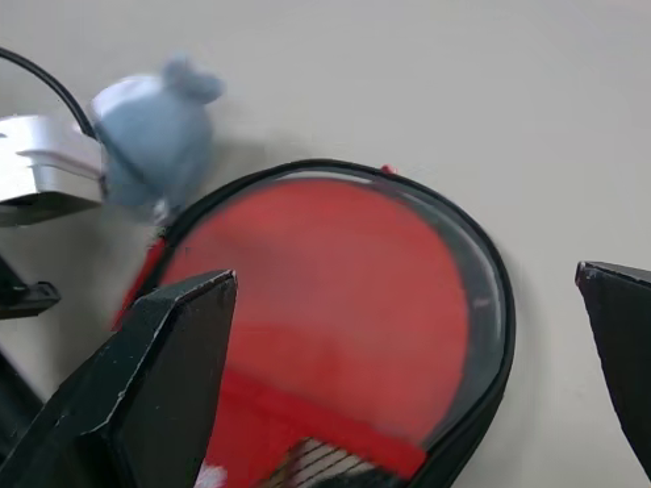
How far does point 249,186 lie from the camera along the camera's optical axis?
0.986 feet

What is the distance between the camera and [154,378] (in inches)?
2.68

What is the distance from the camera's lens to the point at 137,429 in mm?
64

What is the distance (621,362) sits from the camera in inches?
3.40

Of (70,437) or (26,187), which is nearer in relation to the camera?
(70,437)

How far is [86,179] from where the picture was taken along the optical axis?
19.3 cm

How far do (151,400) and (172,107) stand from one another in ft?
0.82

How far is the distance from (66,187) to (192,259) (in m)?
0.07

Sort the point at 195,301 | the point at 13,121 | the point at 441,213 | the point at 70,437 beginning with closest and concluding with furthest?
the point at 70,437 → the point at 195,301 → the point at 13,121 → the point at 441,213

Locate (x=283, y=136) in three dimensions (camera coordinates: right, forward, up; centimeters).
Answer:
(-2.8, 34.8, 7.3)

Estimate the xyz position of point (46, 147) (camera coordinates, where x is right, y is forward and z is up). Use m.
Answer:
(-0.091, 0.172, 0.032)

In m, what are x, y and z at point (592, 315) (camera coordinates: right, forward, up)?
(0.050, 0.096, -0.013)

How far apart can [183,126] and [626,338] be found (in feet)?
0.84

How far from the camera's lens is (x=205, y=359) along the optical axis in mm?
87

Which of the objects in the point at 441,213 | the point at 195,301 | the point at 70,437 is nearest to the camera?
the point at 70,437

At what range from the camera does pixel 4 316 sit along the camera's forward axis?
20.0cm

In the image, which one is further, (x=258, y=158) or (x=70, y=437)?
(x=258, y=158)

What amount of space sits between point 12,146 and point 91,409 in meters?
0.14

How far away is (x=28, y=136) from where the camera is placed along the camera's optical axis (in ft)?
0.55

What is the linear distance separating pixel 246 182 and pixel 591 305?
0.23 metres

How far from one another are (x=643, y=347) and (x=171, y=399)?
72 millimetres

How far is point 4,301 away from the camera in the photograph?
19.1 cm
